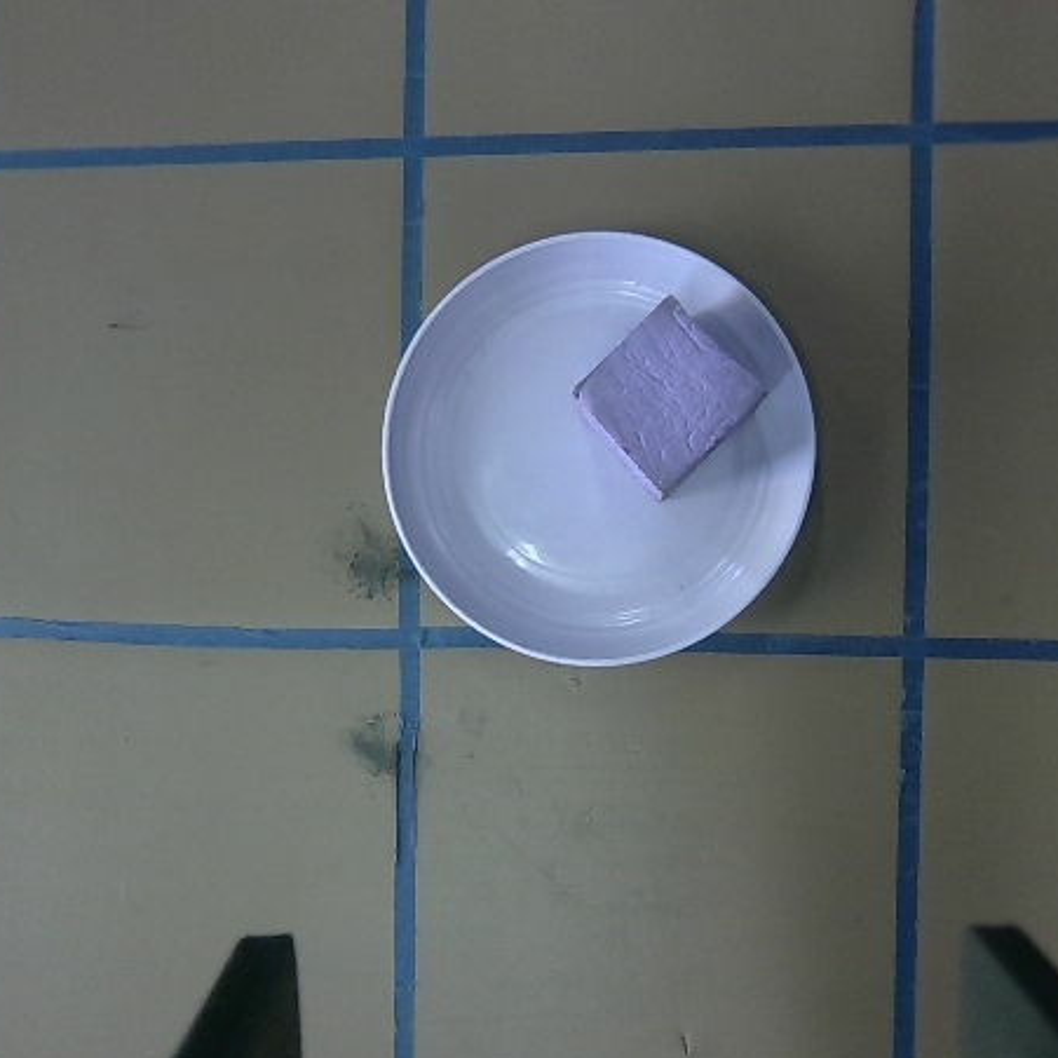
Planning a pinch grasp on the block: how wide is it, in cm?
5.8 cm
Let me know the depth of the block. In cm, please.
45.4 cm
